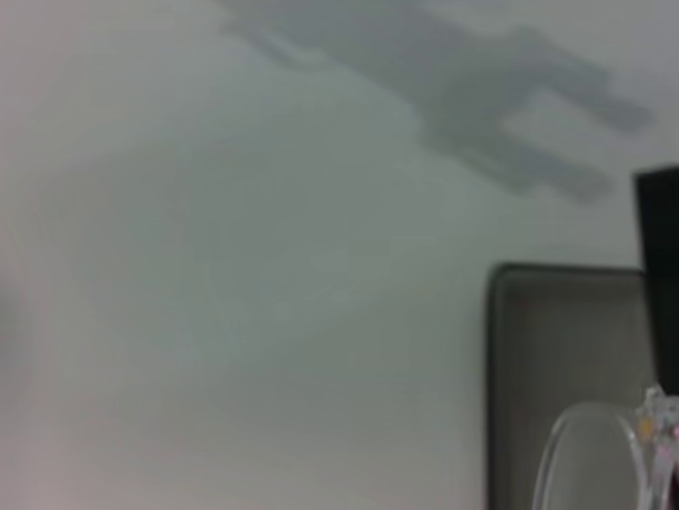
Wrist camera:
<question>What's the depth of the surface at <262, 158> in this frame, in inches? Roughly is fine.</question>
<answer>14 in.</answer>
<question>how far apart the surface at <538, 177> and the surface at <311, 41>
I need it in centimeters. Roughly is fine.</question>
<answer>13 cm.</answer>
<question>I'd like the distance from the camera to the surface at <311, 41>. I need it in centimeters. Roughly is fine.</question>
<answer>40 cm.</answer>
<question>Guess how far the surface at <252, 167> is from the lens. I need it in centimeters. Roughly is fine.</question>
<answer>36 cm.</answer>
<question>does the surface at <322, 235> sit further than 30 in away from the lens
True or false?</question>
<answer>False.</answer>
